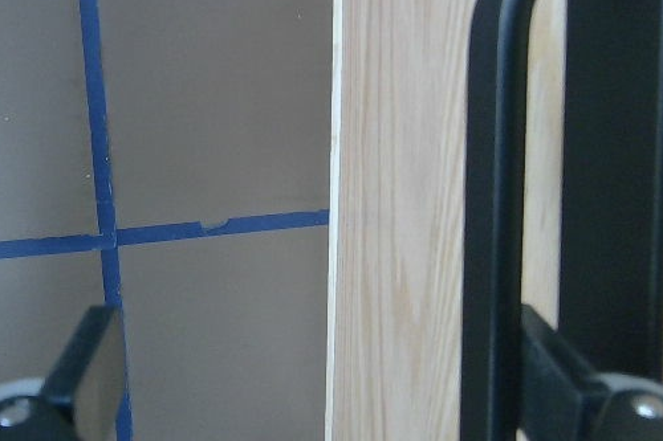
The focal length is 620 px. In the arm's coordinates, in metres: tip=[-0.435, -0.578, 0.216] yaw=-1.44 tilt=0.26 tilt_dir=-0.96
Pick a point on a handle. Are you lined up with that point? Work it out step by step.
Handle: pixel (489, 188)
Where the gripper would land: (208, 209)
Error right in the image ≈ 0.032 m
Error up in the image ≈ 0.037 m
Image right, in the arm's axes = (cos(yaw), sin(yaw)) = (cos(-1.44), sin(-1.44)) = (0.130, -0.991)
Image up, in the arm's axes = (-sin(yaw), cos(yaw)) = (0.991, 0.130)
Move = error right * image right + error up * image up = 0.032 * (0.130, -0.991) + 0.037 * (0.991, 0.130) = (0.041, -0.027) m
New position = tip + move = (-0.435, -0.578) + (0.041, -0.027) = (-0.394, -0.605) m
Length of the move = sqrt(0.041^2 + (-0.027)^2) = 0.049 m
Lined up (within 0.02 m)? 0.049 >= 0.02, so no
